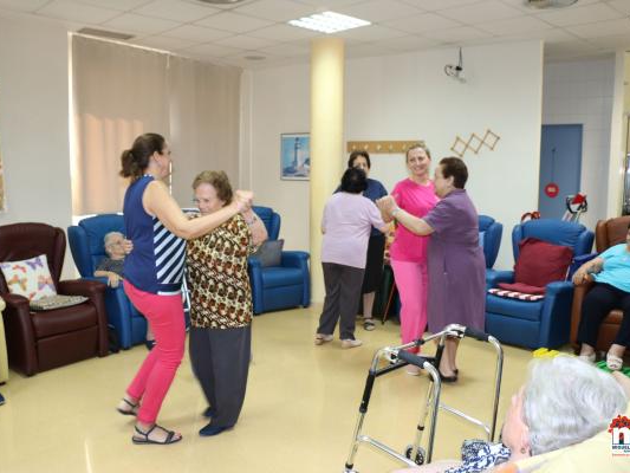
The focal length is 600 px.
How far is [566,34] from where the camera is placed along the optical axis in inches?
219

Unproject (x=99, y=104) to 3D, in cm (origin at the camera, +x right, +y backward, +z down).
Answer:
(-222, -611, -136)

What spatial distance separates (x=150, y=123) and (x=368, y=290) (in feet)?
10.2

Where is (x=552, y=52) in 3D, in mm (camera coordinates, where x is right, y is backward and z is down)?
(2528, -6372, -1957)

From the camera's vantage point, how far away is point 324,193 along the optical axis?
20.0 ft

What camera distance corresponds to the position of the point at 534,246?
16.9 ft

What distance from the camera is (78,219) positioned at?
20.1ft

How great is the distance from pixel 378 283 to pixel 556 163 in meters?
3.01

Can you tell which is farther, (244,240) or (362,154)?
(362,154)

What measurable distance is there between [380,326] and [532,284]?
1383mm

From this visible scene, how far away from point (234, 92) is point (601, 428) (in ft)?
22.6

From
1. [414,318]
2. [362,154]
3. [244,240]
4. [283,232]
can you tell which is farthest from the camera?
[283,232]

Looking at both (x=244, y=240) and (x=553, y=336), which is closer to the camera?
(x=244, y=240)

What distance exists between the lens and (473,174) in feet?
20.8

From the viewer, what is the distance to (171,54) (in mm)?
6768

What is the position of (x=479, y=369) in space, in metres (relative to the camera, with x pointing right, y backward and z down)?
(1.19, -4.31, 0.96)

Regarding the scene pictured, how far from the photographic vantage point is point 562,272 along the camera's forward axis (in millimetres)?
4956

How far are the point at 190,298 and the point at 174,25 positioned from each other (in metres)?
3.24

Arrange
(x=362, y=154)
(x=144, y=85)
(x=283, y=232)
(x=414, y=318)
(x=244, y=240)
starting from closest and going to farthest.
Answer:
(x=244, y=240), (x=414, y=318), (x=362, y=154), (x=144, y=85), (x=283, y=232)

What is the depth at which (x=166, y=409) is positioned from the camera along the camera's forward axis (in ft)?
11.6

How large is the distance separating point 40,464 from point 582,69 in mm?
6608

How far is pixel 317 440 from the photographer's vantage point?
125 inches

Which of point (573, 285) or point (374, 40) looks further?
point (374, 40)
